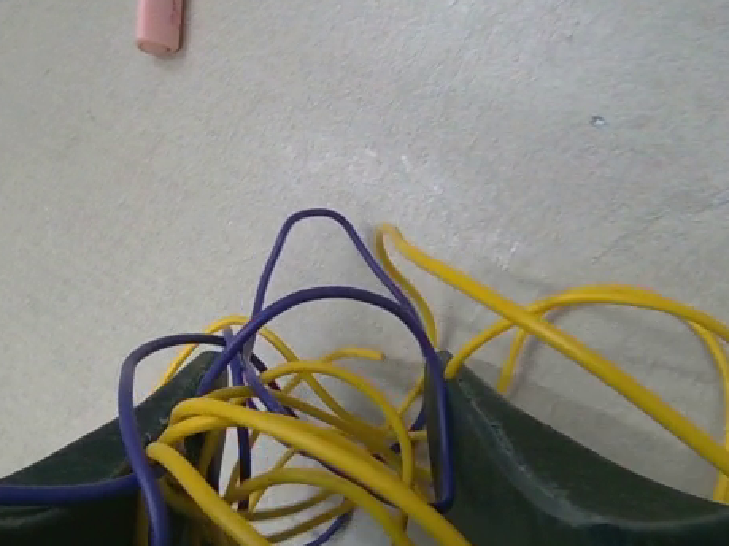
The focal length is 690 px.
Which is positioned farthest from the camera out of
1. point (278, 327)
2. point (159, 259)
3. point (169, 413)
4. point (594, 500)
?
point (159, 259)

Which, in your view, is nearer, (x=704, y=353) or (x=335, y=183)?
(x=704, y=353)

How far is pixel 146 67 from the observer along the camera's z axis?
0.203m

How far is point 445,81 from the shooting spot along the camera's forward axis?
0.159 metres

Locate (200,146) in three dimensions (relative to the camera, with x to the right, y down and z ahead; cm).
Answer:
(-4.6, -3.5, 19.1)

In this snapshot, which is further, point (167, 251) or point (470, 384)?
point (167, 251)

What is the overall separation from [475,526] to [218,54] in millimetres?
146

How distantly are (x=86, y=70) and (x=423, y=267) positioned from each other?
133 millimetres

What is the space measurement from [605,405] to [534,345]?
18mm

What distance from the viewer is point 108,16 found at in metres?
0.212

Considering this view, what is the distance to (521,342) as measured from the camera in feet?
0.475

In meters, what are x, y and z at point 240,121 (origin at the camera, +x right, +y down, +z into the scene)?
(-0.033, -0.041, 0.186)

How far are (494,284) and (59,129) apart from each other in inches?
5.98

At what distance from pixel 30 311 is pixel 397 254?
132 mm

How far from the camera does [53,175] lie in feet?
0.719

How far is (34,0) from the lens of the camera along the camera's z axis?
0.754ft

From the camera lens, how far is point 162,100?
7.83 inches

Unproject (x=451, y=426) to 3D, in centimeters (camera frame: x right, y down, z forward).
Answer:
(1.4, 2.5, 11.4)

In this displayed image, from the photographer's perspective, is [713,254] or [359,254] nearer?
[713,254]

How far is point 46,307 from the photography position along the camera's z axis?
0.216 metres

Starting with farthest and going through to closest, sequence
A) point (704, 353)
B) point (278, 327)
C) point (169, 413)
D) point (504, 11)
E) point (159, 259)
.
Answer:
point (159, 259) > point (278, 327) > point (504, 11) > point (704, 353) > point (169, 413)

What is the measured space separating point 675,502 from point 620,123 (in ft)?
0.300

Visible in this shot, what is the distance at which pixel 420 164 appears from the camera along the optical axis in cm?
16.0
